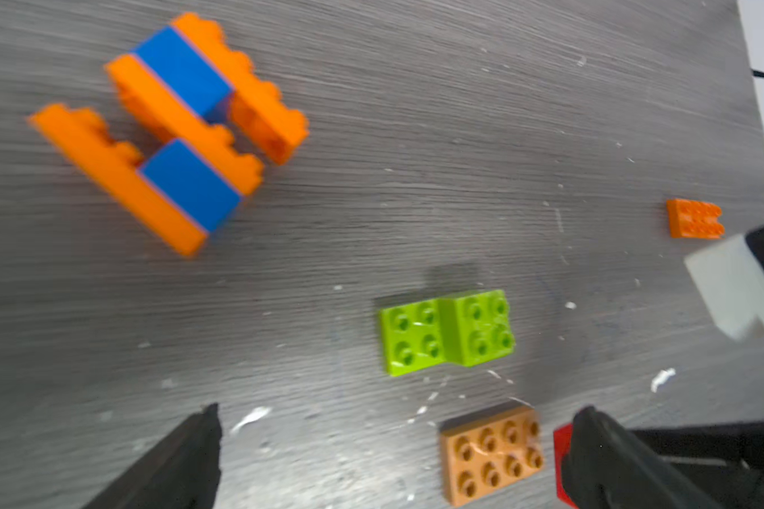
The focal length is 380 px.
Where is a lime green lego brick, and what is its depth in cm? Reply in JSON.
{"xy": [476, 331], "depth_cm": 19.3}
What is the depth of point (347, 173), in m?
0.208
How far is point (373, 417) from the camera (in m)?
0.192
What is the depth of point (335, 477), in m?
0.179
